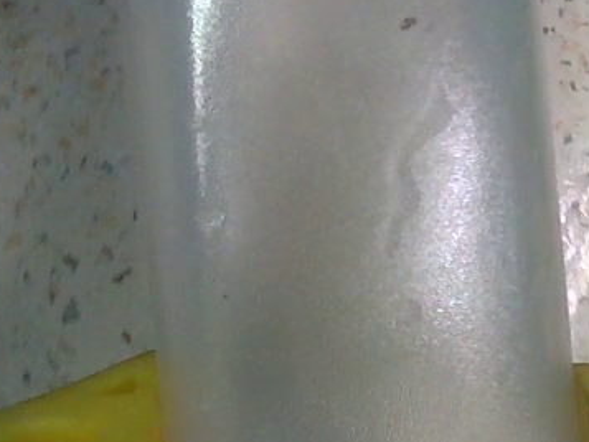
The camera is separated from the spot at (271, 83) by 7.7 cm.
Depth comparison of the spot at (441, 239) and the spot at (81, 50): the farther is the spot at (81, 50).
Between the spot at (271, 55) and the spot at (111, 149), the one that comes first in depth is the spot at (271, 55).
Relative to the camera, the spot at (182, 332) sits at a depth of 7.9 cm.
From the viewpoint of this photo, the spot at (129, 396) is 8.3 cm away.
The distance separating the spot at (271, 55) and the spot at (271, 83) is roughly 0.3 cm.
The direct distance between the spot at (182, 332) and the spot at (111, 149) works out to 6.4 cm.
